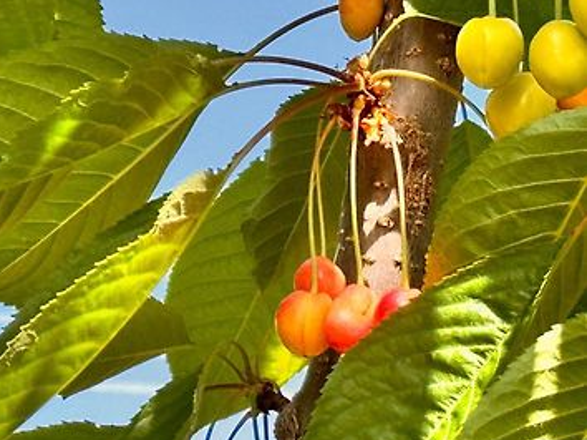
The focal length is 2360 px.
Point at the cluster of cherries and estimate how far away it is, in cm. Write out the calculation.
Position in the image: (332, 309)
Endpoints: (276, 319), (418, 293)
Apparent size = sqrt((418 - 276)^2 + (319 - 293)^2) = 144 px
True size: about 4.0 cm
Depth = focal length * true size / apparent size = 2360 * 4.0 / 144 = 65.6 cm
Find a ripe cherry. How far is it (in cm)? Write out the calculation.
Position in the image: (518, 105)
Endpoints: (488, 120), (543, 90)
Apparent size = sqrt((543 - 488)^2 + (120 - 90)^2) = 63 px
True size: about 1.7 cm
Depth = focal length * true size / apparent size = 2360 * 1.7 / 63 = 63.7 cm
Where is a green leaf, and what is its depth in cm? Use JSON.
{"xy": [58, 344], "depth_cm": 59.2}
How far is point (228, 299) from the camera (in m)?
0.818
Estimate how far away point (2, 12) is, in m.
0.776
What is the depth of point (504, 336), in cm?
58.4
